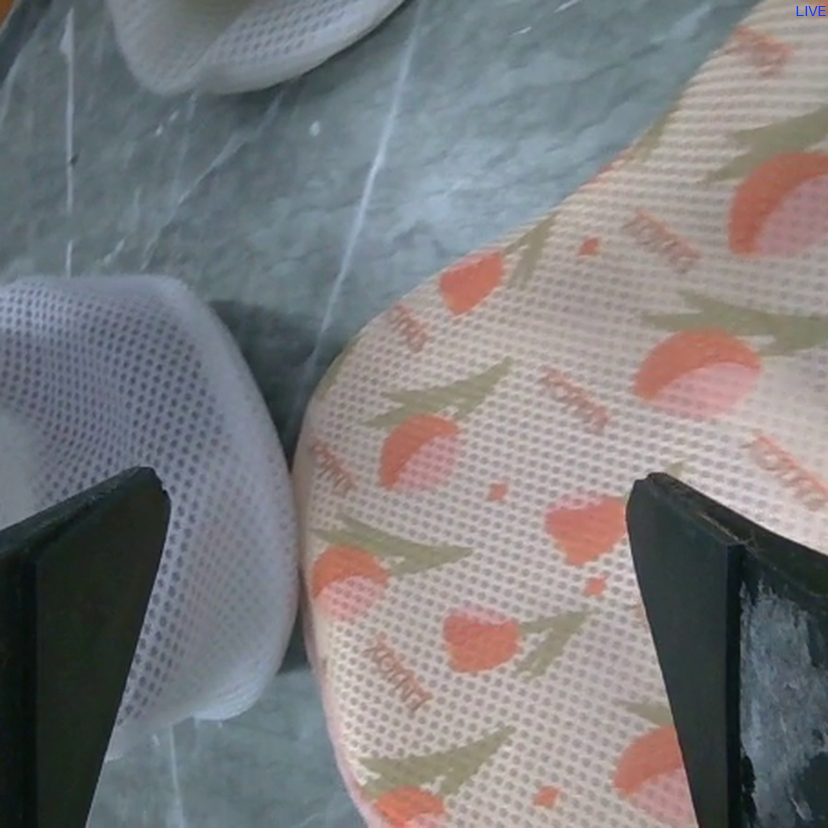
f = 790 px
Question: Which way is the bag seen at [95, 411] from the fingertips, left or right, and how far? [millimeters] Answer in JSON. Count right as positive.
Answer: {"right_mm": -95}

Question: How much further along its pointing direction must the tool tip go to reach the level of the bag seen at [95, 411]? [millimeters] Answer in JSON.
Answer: {"value_mm": 67}

